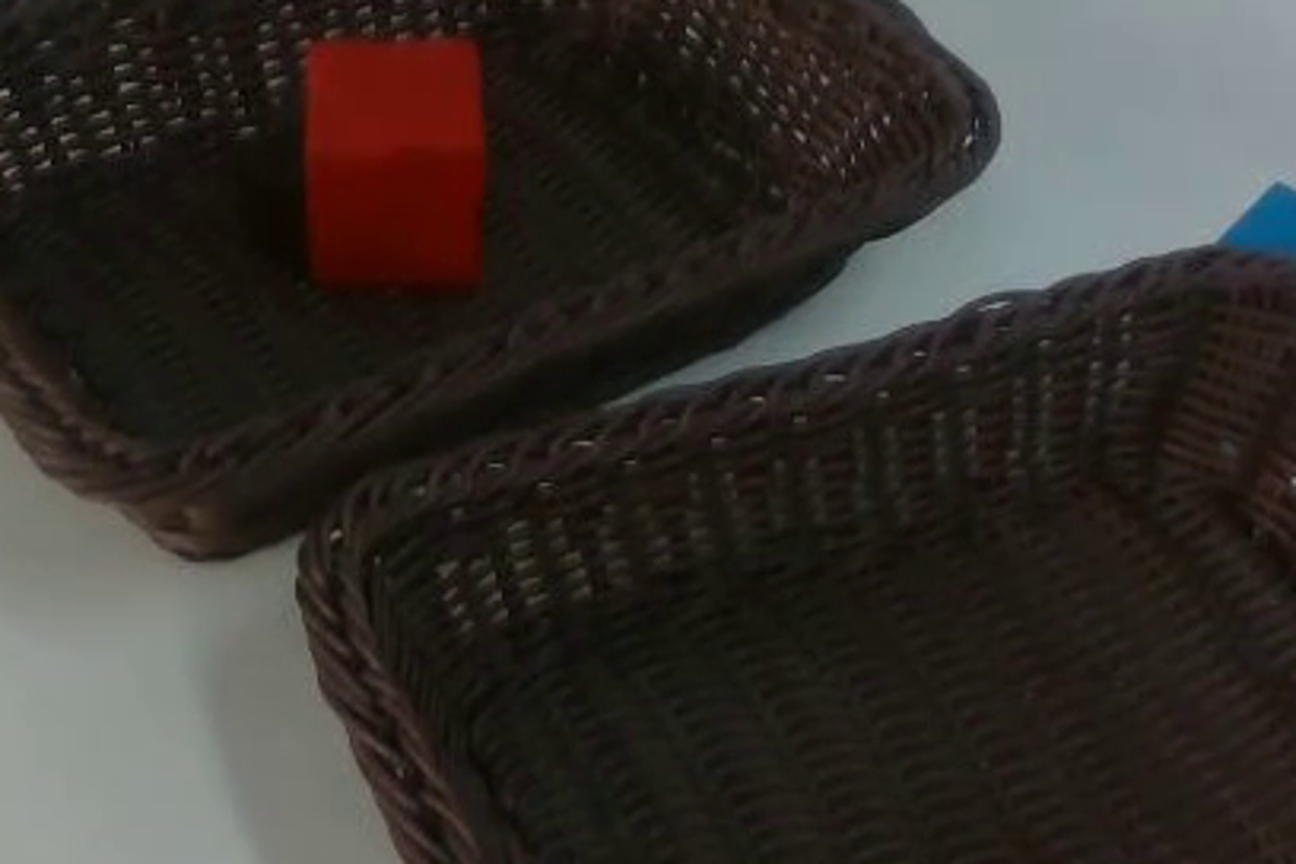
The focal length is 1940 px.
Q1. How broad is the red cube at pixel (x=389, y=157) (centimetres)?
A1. 4.9 centimetres.

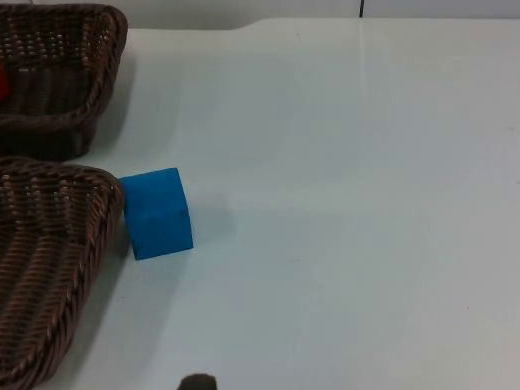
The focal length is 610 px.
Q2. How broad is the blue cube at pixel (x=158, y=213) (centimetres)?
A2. 4.9 centimetres.

